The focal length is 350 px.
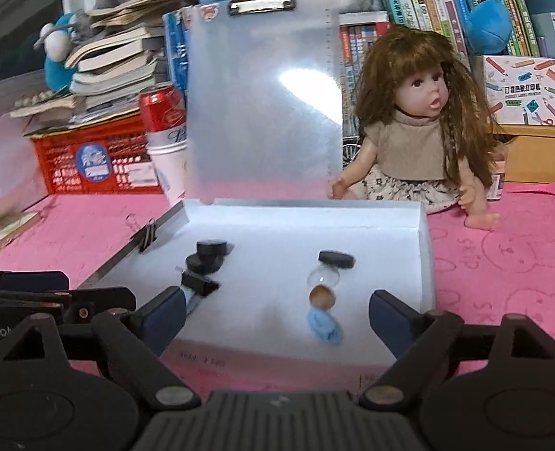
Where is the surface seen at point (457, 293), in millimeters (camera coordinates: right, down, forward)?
(158, 62, 286)

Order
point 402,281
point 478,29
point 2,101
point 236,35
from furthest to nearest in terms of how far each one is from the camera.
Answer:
point 2,101 > point 236,35 > point 478,29 > point 402,281

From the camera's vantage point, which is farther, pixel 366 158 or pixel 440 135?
pixel 366 158

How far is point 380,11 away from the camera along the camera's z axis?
1.386ft

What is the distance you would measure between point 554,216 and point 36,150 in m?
0.974

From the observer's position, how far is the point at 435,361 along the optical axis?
0.221 feet

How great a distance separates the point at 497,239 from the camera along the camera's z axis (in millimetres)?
345

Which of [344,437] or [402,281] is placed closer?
[344,437]

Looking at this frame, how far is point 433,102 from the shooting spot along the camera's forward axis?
1.183 ft

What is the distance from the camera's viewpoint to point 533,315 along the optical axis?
23.9 cm

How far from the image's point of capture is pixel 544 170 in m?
0.416

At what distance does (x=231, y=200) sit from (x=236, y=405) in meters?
0.404

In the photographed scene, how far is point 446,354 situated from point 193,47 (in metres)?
0.545

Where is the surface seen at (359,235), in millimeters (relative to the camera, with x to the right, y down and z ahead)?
(90, 11, 389)

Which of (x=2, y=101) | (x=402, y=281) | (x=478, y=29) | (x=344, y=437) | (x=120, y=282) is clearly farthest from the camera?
(x=2, y=101)

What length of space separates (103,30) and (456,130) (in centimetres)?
67.7

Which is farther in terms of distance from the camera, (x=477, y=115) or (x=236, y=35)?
(x=236, y=35)

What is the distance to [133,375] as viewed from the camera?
6.3cm

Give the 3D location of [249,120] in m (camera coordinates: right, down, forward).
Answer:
(-0.040, -0.148, 0.493)

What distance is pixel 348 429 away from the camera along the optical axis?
1.95 inches

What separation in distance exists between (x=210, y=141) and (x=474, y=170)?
14.16 inches

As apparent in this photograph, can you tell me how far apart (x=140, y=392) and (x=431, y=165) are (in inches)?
16.43

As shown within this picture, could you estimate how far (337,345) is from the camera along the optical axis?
0.845 ft
